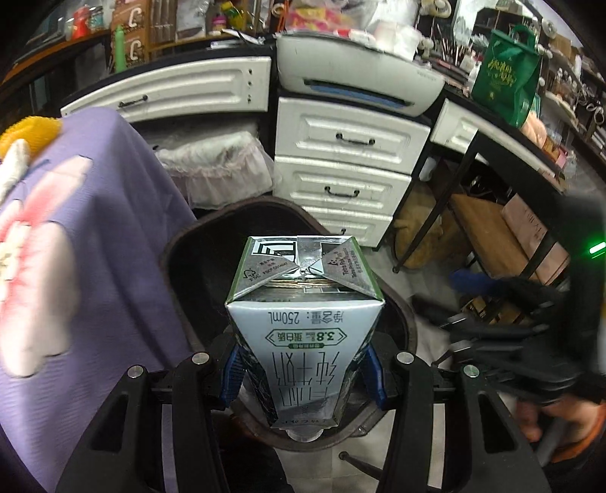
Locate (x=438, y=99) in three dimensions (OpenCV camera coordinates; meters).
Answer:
(0.379, -0.435, 0.462)

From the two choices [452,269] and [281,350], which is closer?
[281,350]

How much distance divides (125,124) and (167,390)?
24.9 cm

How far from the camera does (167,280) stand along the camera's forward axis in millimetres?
226

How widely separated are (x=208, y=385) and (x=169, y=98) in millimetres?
675

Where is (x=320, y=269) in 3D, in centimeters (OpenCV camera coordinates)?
(0.6, 0.5, 7.9)

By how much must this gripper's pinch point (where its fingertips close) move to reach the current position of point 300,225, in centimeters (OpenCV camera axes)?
(-0.4, -7.5, 18.9)

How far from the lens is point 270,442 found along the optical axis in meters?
0.145

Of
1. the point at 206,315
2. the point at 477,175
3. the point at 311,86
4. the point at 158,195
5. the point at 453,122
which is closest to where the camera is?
the point at 158,195

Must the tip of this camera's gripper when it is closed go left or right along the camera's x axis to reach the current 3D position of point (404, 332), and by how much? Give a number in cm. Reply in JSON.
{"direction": "right", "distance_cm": 11.3}

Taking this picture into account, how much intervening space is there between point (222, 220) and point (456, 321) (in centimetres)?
29.2

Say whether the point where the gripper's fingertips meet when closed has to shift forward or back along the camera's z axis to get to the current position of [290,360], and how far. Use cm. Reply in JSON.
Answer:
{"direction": "back", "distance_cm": 5.4}

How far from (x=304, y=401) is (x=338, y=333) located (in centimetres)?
4.7

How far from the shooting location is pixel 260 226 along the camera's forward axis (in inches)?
13.59

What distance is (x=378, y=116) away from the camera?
512 mm

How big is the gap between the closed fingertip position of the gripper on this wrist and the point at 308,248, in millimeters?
56

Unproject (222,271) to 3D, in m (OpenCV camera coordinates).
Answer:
(-0.131, 0.027, 0.361)

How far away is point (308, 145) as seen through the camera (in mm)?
595

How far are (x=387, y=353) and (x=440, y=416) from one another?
34.29 inches

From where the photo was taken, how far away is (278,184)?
2.268 ft

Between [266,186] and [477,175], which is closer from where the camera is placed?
[266,186]

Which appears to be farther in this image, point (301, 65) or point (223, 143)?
point (223, 143)

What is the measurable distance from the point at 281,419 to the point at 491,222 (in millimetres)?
786

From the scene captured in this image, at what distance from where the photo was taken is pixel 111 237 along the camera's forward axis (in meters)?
0.097

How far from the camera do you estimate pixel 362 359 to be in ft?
0.266

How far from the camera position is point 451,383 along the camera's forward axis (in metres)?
0.062

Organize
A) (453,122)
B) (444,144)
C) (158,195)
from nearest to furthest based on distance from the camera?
(158,195)
(453,122)
(444,144)
